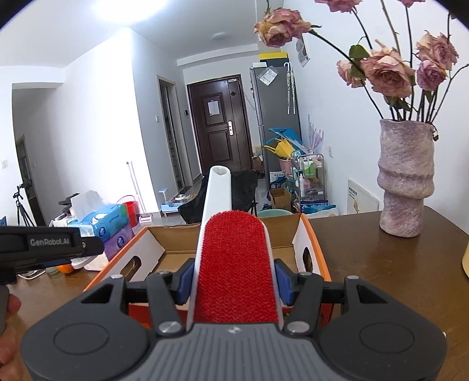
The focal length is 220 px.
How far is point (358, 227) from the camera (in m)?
0.447
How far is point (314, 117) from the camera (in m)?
1.907
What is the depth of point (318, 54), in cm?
130.0
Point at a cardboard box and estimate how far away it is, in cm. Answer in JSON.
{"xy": [280, 197], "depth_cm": 217.5}
